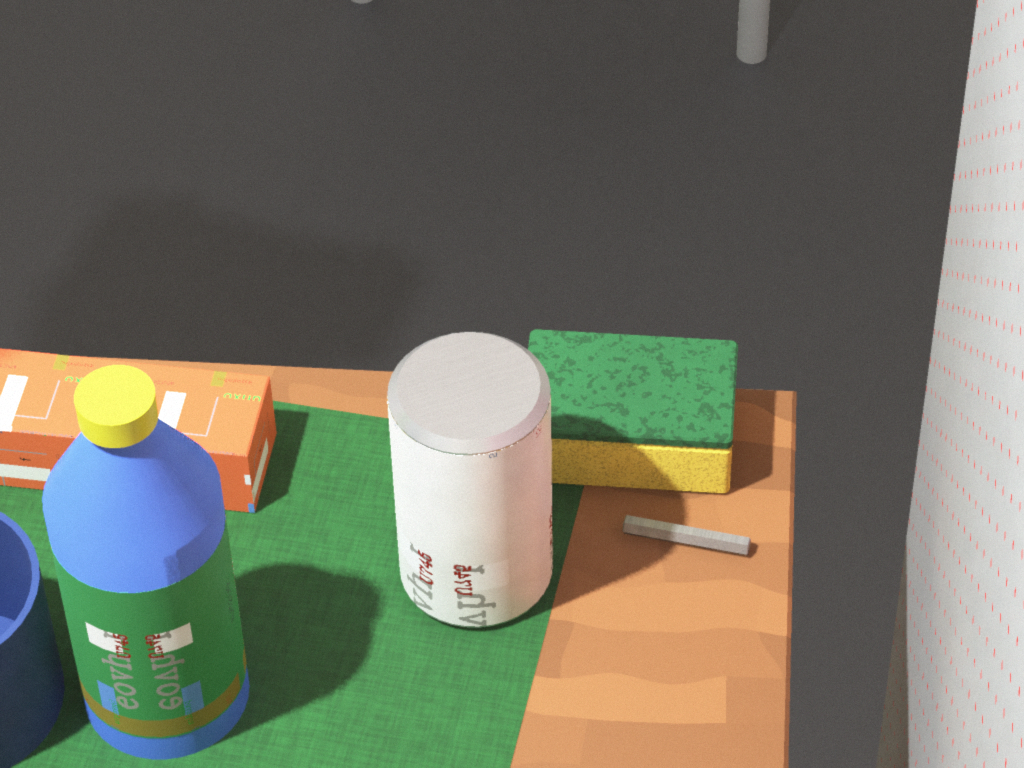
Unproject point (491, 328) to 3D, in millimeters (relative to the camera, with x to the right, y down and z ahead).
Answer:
(-18, -48, 2527)

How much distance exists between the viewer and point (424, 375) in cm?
118.9

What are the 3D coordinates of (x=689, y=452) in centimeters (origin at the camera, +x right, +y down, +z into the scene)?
(7.7, 3.0, 128.3)

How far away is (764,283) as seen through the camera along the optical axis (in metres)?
2.557

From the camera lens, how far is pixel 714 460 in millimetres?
1285

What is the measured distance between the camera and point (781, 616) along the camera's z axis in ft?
4.127

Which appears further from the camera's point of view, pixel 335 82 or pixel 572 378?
pixel 335 82

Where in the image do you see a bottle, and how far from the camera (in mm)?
[145, 574], 1123 mm

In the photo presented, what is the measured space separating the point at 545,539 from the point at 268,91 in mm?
1551

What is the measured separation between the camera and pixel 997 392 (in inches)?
40.08

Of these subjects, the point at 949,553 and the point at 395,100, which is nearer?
the point at 949,553

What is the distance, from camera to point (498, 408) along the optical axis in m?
1.177

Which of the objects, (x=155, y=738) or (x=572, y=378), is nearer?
(x=155, y=738)

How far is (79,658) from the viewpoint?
1.187 metres

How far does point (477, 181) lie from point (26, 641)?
1509 mm

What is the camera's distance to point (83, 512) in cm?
111.4

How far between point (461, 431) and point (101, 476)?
14.9cm

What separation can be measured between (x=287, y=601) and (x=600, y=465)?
150mm
